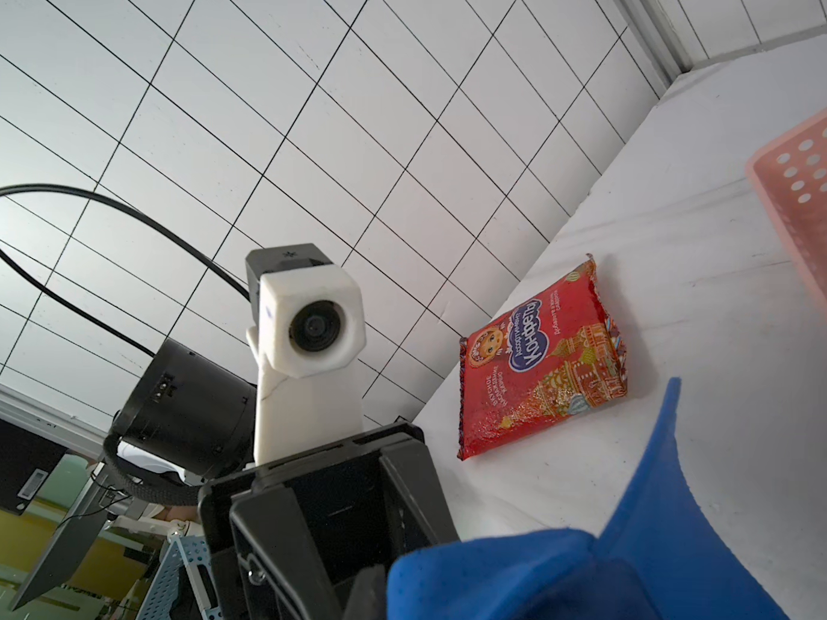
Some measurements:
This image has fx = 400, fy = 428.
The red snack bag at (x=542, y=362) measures 22.5 cm across.
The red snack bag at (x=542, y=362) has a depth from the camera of 51.2 cm.
